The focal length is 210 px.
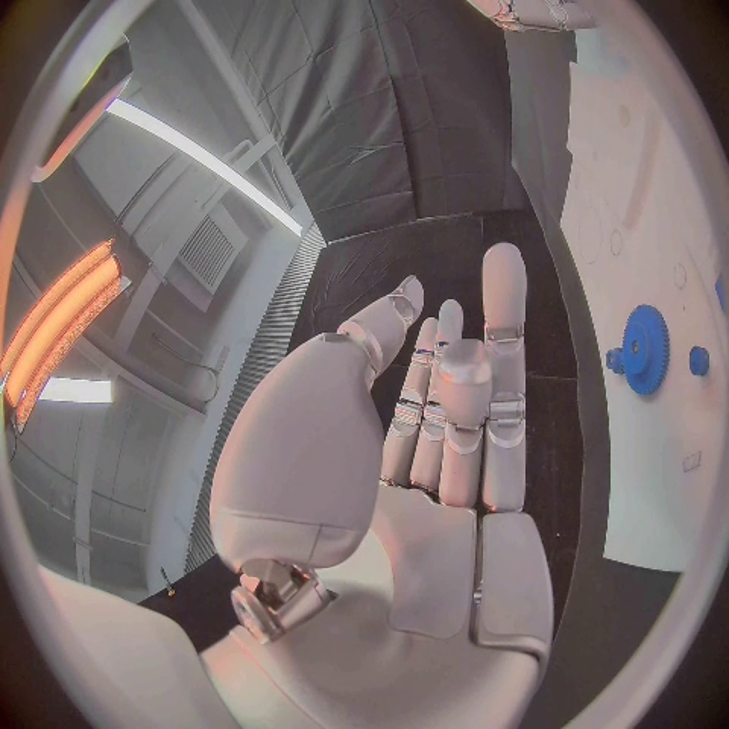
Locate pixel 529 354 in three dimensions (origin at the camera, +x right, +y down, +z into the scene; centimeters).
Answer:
(61.7, -3.6, 64.9)

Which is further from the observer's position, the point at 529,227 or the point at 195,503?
the point at 195,503

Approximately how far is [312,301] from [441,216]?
3.045 ft

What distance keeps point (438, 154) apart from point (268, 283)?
5.431 feet

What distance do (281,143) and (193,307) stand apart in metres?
1.331

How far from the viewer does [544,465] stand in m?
0.508

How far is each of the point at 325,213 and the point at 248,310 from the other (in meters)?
0.969

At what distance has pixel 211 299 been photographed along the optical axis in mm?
1604

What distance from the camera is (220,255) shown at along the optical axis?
1.593 m

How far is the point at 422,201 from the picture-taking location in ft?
3.576

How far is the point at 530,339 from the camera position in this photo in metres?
0.663

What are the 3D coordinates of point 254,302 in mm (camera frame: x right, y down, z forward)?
(-1039, -466, 1694)

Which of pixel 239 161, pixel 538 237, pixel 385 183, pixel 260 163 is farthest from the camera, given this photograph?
pixel 260 163

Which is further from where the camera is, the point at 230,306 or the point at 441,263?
the point at 230,306

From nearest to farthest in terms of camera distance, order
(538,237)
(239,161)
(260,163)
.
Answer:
(538,237)
(239,161)
(260,163)

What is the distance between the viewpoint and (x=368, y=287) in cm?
110.7

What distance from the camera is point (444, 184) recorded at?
37.85 inches

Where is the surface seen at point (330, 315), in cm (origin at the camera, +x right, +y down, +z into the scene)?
(-21.3, -23.4, 114.9)

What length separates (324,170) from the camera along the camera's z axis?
1085mm

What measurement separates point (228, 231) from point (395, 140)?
1719mm

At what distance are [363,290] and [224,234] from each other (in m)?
1.616

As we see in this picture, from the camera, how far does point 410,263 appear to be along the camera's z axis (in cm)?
105.0

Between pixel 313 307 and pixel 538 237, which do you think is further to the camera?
pixel 313 307
